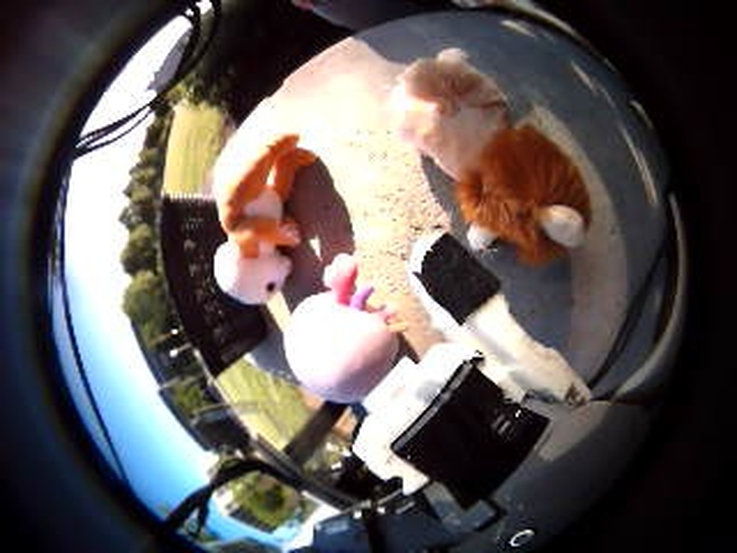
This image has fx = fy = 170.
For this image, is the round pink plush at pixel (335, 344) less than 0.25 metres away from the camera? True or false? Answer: True
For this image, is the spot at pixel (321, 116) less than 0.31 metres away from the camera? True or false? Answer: True
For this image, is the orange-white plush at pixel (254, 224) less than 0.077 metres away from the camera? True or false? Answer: False
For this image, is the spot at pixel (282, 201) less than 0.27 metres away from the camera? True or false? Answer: True
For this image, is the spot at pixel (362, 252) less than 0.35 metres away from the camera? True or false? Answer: True
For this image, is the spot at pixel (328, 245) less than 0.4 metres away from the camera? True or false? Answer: True
